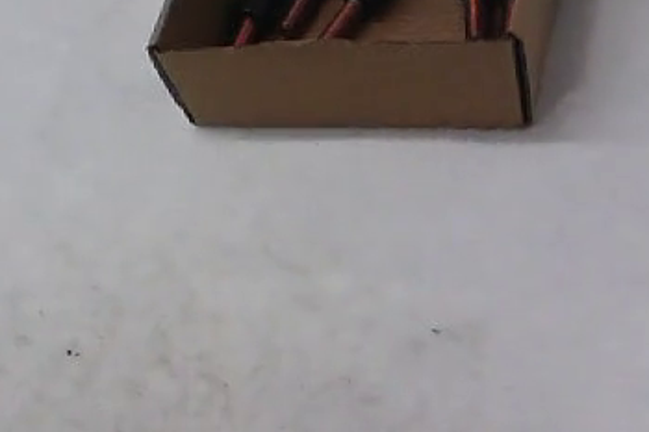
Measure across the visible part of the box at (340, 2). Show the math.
Actual size ≈ 15.8 cm
Opposite edges: (165, 2), (555, 2)
Apparent size = 555 - 165 = 390 px
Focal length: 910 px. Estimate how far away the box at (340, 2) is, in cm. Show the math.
Depth = focal length × actual size / apparent size = 910 × 15.8 / 390 = 36.9 cm
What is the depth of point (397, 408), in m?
0.31
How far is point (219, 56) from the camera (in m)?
0.36
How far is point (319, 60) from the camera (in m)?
0.35
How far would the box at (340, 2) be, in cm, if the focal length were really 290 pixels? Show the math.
Depth = focal length × actual size / apparent size = 290 × 15.8 / 390 = 11.7 cm
